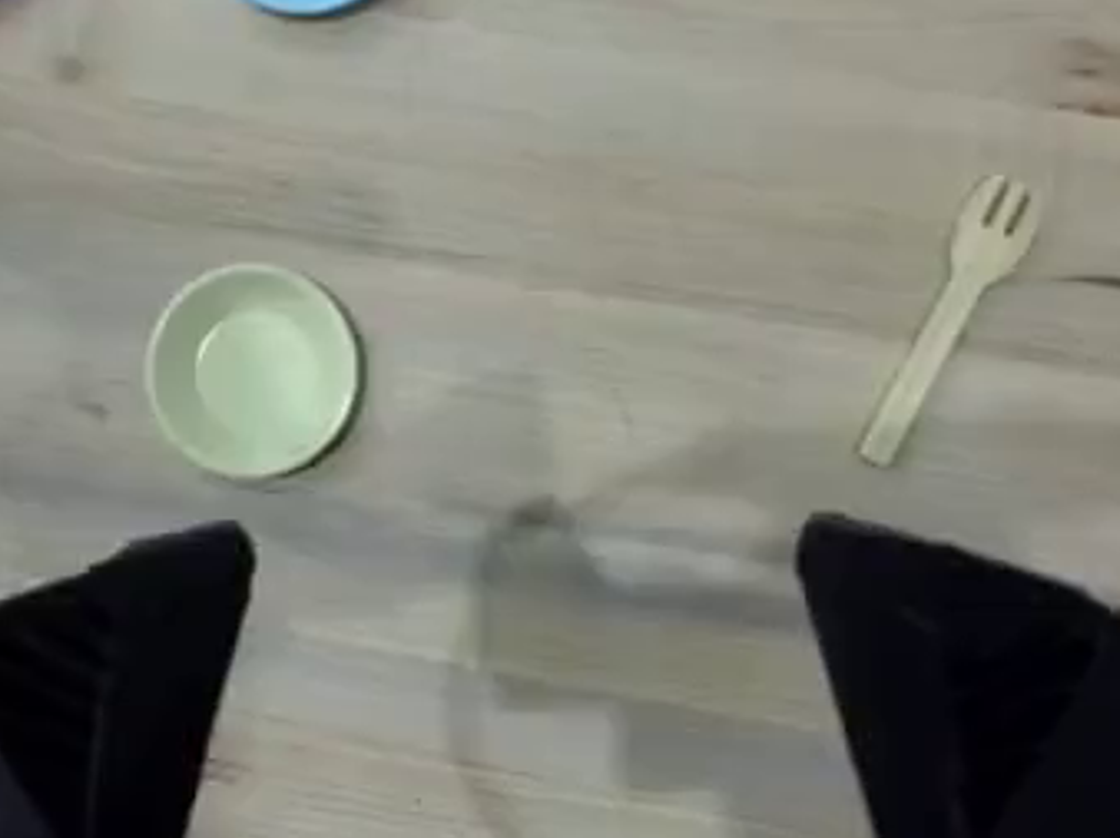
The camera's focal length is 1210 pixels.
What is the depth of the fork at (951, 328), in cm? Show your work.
True size ~ 11.1 cm
Opposite edges: (890, 465), (1017, 181)
Size in pixels = sqrt((1017 - 890)**2 + (465 - 181)**2) = 311 px
Depth = focal length * true size / size in pixels = 1210 * 11.1 / 311 = 43.2 cm
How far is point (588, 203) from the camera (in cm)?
44.8
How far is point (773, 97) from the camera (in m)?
0.443
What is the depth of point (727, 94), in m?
0.444
